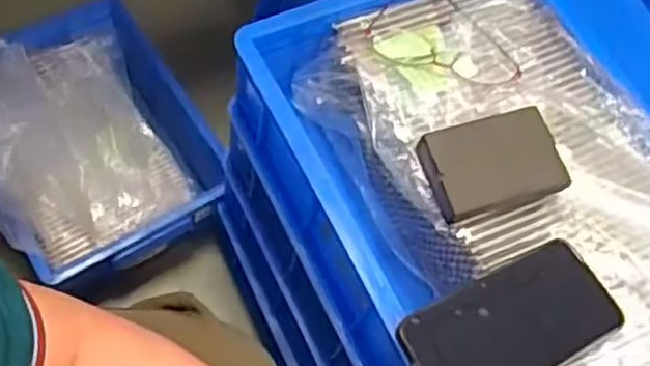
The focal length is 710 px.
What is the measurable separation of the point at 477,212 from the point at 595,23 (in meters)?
0.52

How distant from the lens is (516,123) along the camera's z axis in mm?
577

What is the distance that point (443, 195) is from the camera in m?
0.56

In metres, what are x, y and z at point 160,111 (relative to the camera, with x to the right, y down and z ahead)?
(-0.226, -0.098, 0.959)

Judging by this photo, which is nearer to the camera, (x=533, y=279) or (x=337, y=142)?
(x=533, y=279)

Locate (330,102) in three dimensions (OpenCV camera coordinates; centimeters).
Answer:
(0.4, -7.2, 63.2)

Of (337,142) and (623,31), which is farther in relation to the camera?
(623,31)

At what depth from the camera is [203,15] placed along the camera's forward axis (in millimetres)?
1333

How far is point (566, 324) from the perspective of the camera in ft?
1.71

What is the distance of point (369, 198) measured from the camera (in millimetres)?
642

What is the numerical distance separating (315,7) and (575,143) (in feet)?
0.81

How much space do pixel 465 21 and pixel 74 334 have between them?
0.44m

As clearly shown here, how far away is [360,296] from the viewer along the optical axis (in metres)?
0.57

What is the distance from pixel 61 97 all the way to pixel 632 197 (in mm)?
615

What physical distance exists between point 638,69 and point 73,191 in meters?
0.72

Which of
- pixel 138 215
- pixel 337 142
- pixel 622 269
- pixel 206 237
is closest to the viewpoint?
pixel 622 269

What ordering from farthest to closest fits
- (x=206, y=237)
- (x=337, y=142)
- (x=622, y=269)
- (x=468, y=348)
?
(x=206, y=237) → (x=337, y=142) → (x=622, y=269) → (x=468, y=348)

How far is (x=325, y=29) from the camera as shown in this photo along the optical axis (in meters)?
0.64

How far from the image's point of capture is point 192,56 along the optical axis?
138.3 centimetres

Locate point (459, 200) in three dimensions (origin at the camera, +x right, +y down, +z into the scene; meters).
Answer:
(0.101, 0.013, 0.555)

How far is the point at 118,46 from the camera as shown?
916mm

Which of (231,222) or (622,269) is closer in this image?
(622,269)

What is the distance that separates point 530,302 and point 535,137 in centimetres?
13.0
